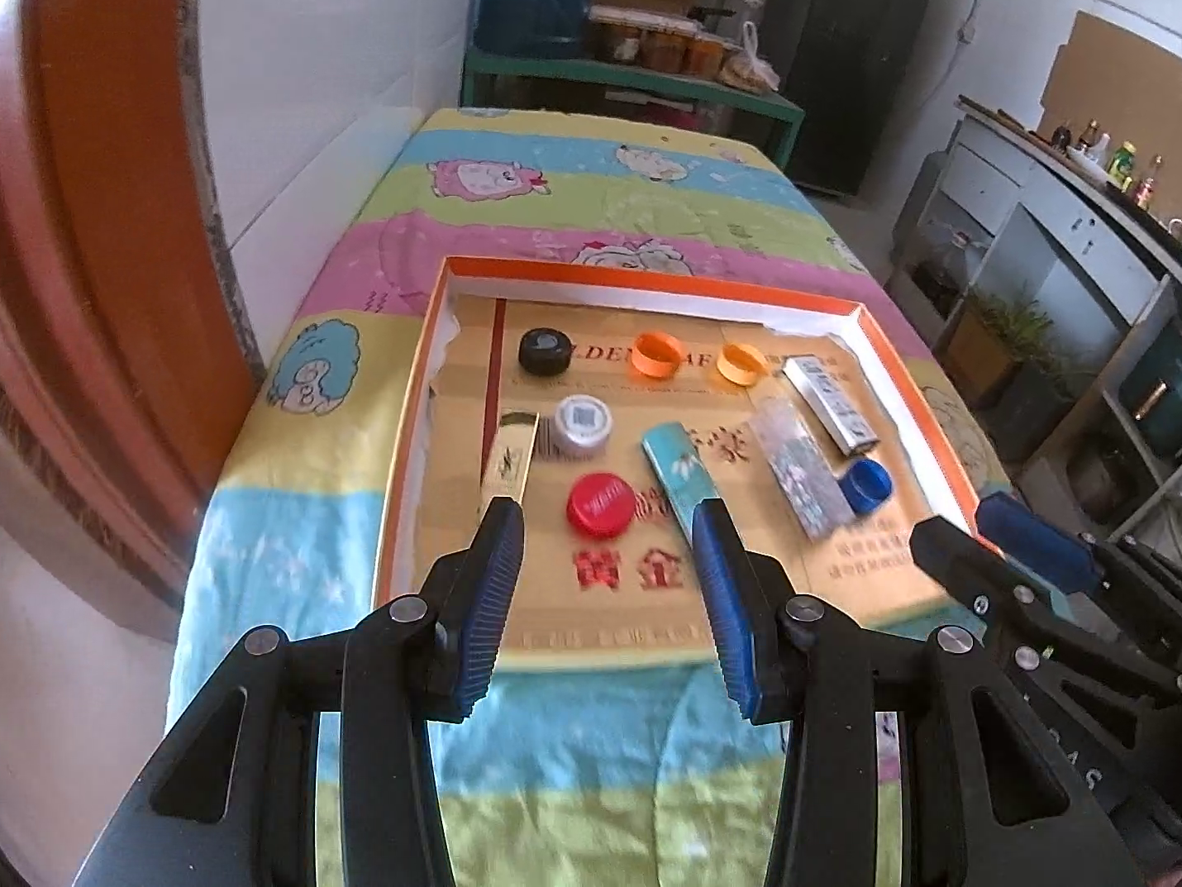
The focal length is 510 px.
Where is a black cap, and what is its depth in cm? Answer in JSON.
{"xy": [545, 347], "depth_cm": 27.8}
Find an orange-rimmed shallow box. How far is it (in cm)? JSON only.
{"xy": [622, 601], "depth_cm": 19.7}
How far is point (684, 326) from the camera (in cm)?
33.7
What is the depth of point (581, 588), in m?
0.198
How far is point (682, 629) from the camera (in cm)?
19.2
